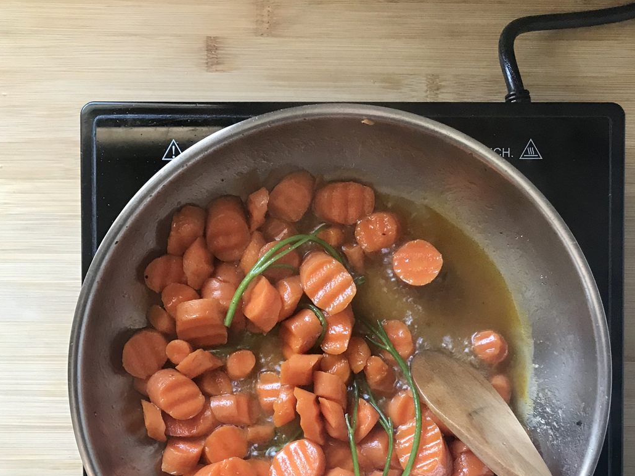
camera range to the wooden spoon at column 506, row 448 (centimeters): 48.5
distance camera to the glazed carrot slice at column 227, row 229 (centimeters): 52.2
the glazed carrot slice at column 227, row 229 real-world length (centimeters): 3.4
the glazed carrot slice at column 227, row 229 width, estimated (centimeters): 2.3
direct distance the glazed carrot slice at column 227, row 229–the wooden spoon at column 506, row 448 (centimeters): 18.4
